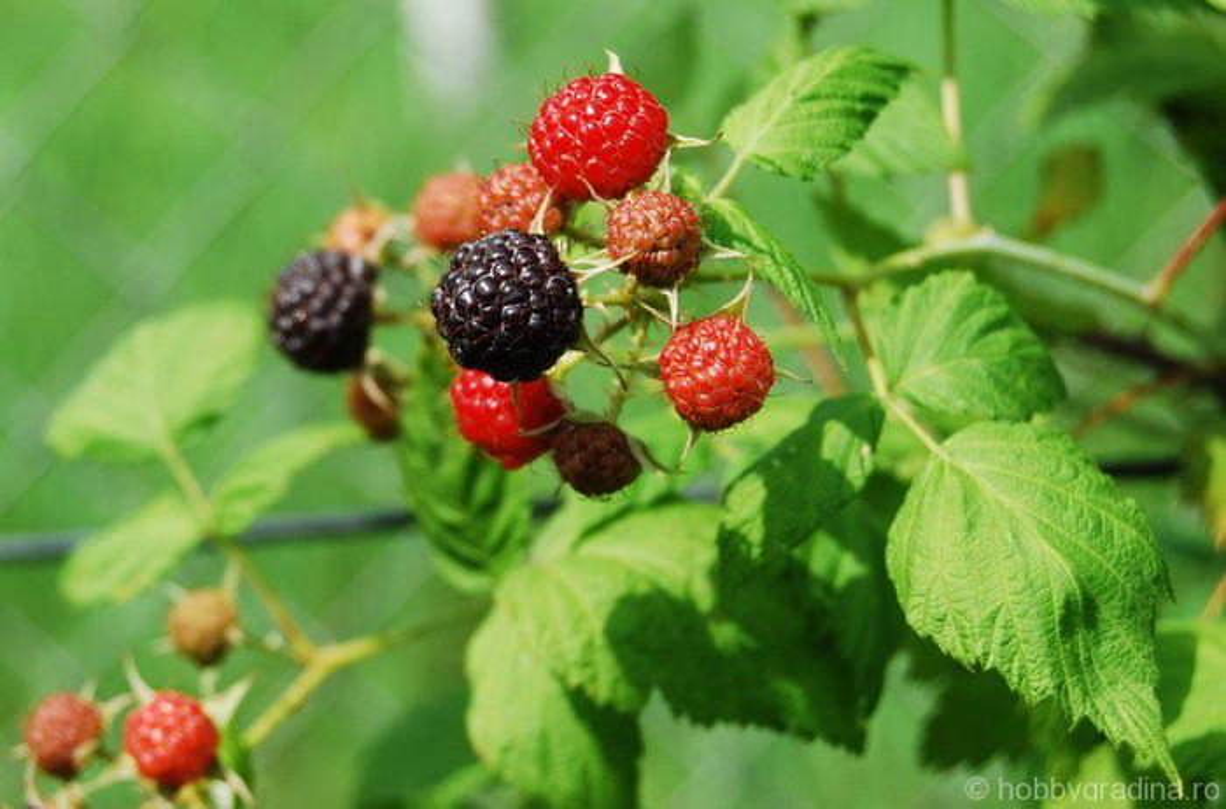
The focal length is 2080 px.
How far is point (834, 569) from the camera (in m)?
0.226
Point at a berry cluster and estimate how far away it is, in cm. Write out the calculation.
Location: (536, 291)
Edges: (274, 305), (739, 298)
Size in pixels = √((739 − 274)² + (305 − 298)²) = 465 px
Actual size ≈ 4.3 cm
Distance = focal length × actual size / size in pixels = 2080 × 4.3 / 465 = 19.2 cm
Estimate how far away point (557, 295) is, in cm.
18.4
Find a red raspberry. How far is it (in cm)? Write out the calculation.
Location: (598, 137)
Edges: (533, 158), (668, 114)
Size in pixels = √((668 − 533)² + (158 − 114)²) = 142 px
Actual size ≈ 1.3 cm
Distance = focal length × actual size / size in pixels = 2080 × 1.3 / 142 = 19.0 cm
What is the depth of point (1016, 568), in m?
0.197
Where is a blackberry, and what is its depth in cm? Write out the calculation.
Location: (508, 305)
Edges: (480, 239), (536, 377)
Size in pixels = √((536 − 480)² + (377 − 239)²) = 149 px
Actual size ≈ 1.3 cm
Distance = focal length × actual size / size in pixels = 2080 × 1.3 / 149 = 18.1 cm
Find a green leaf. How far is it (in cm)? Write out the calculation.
Location: (1037, 576)
Edges: (939, 454), (1177, 776)
Size in pixels = √((1177 − 939)² + (776 − 454)²) = 400 px
Actual size ≈ 3.8 cm
Distance = focal length × actual size / size in pixels = 2080 × 3.8 / 400 = 19.8 cm
